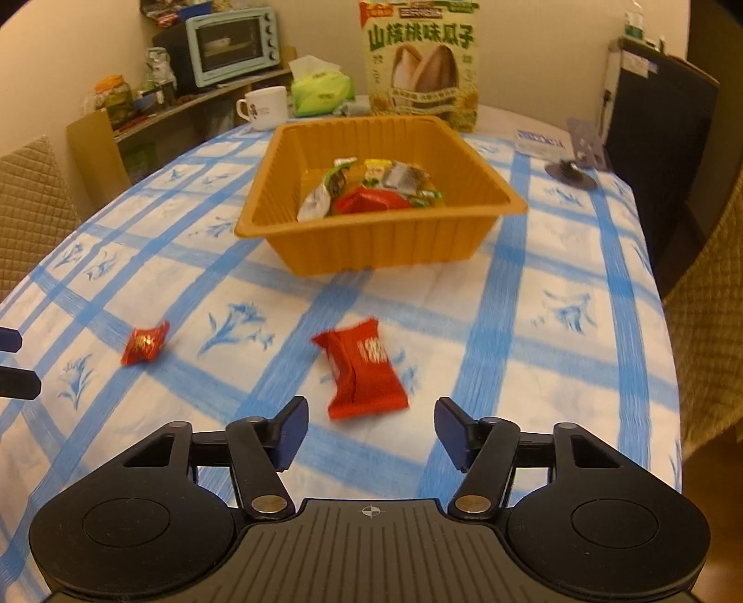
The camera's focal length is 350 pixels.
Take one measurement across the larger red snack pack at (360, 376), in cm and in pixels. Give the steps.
Physical size ≈ 5.3 cm
Endpoints: (350, 328), (369, 413)
Apparent size = √((369 − 350)² + (413 − 328)²) = 87 px
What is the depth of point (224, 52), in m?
0.949
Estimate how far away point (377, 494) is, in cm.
16.7
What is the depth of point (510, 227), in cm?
32.8
